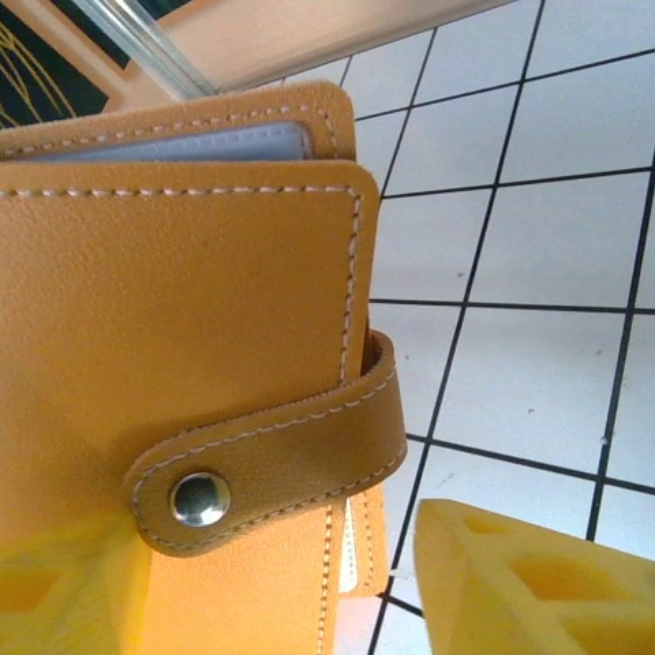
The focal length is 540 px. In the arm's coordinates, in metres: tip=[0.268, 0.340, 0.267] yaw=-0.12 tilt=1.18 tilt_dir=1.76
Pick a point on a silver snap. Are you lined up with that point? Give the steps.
Silver snap: at (201, 498)
Where the gripper would land if lowered vertically: (280, 532)
Error right in the picture ~ 0.000 m
Error up in the picture ~ 0.000 m
Picture right, in the arm's axes = (cos(yaw), sin(yaw)) = (cos(-0.12), sin(-0.12)) = (0.993, -0.120)
Picture up, in the arm's axes = (-sin(yaw), cos(yaw)) = (0.120, 0.993)
Move = error right * picture right + error up * picture up = 0.000 * (0.993, -0.120) + 0.000 * (0.120, 0.993) = (0.000, 0.000) m
New position = tip + move = (0.268, 0.340) + (0.000, 0.000) = (0.268, 0.340) m
Distance to move = sqrt(0.000**2 + 0.000**2) = 0.000 m
Lined up (within 0.02 m)? 0.000 < 0.02, so yes
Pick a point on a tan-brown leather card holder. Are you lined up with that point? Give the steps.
Tan-brown leather card holder: at (103, 333)
Where the gripper would land if lowered vertically: (280, 532)
Error right in the picture ~ 0.002 m
Error up in the picture ~ 0.017 m
Picture right, in the arm's axes = (cos(yaw), sin(yaw)) = (cos(-0.12), sin(-0.12)) = (0.993, -0.120)
Picture up, in the arm's axes = (-sin(yaw), cos(yaw)) = (0.120, 0.993)
Move = error right * picture right + error up * picture up = 0.002 * (0.993, -0.120) + 0.017 * (0.120, 0.993) = (0.004, 0.017) m
New position = tip + move = (0.268, 0.340) + (0.004, 0.017) = (0.272, 0.357) m
Distance to move = sqrt(0.004**2 + 0.017**2) = 0.017 m
Lined up (within 0.02 m)? 0.017 < 0.02, so yes
